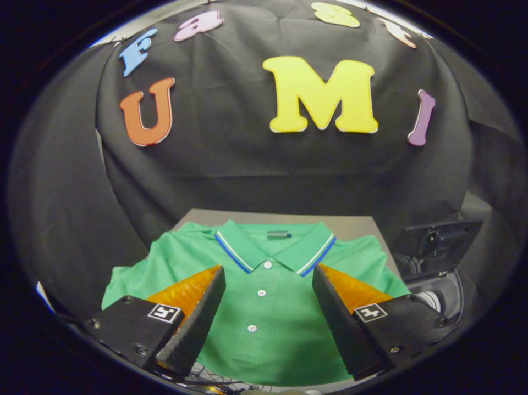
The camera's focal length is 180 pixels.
1. In three-dimensional space, how far apart are the grey table at <360, 225> and point <181, 236>?
Approx. 0.300 m.
2. How far does the camera sit from the grey table at <360, 225>?
Approx. 0.278 m.
3. Say which is more distant from the camera: point <183, 147> or point <364, 125>.
Point <183, 147>.
4. I want to know how far point <181, 236> is from the camera.
Approx. 0.244 m.
5. Depth of point <404, 166> from the viewer?
Approx. 0.555 m.
6. If you measured straight from point <183, 147> to point <364, 125> with a ruler, what would you get?
Approx. 0.655 m.
